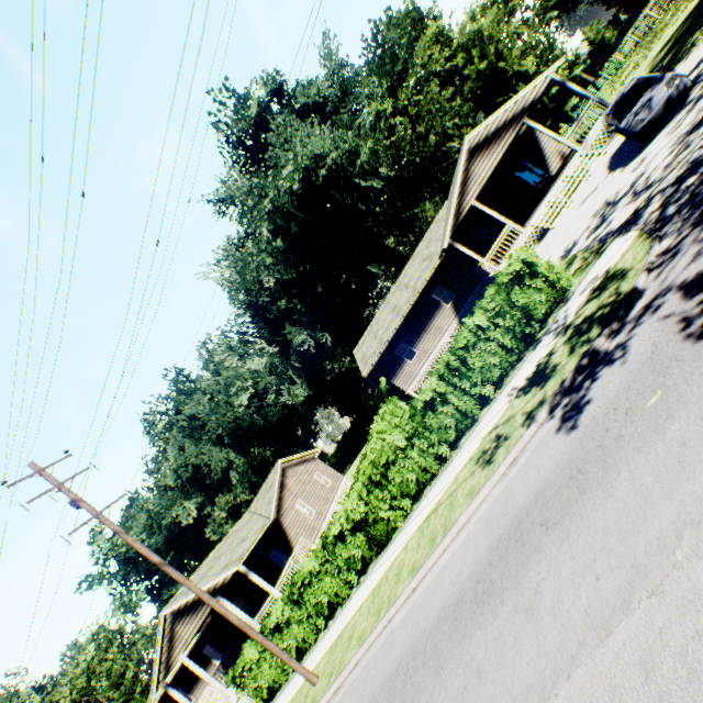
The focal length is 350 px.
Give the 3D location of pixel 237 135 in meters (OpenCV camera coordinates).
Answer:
(-15.04, -28.55, 46.50)

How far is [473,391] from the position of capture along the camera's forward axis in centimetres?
1177

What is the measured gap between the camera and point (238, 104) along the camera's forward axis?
44812 mm

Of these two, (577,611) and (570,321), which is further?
(570,321)

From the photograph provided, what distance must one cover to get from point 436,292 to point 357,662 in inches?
1231

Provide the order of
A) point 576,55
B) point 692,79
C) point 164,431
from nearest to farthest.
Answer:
point 692,79 → point 576,55 → point 164,431

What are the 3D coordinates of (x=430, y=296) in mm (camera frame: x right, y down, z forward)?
(5883, -4155, 26328)

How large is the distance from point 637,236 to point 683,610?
8.57 m

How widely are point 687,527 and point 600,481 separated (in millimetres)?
1525

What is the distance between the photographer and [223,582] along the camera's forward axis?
65.1ft

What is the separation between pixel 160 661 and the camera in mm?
21062

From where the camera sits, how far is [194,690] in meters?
27.2

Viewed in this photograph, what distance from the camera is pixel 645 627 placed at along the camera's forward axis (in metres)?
3.60

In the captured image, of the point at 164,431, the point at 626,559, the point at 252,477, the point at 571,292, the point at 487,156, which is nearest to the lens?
the point at 626,559

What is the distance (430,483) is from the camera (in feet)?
40.9

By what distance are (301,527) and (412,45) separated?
151ft

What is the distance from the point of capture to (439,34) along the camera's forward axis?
36594 mm

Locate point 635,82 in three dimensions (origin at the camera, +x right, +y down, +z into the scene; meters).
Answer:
(10.62, -10.04, 13.14)

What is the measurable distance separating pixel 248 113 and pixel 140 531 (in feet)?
245

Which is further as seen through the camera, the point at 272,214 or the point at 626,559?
the point at 272,214

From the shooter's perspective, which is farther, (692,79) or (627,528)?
(692,79)

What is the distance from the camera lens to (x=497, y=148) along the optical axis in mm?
20000

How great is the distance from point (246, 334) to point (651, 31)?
4845 cm
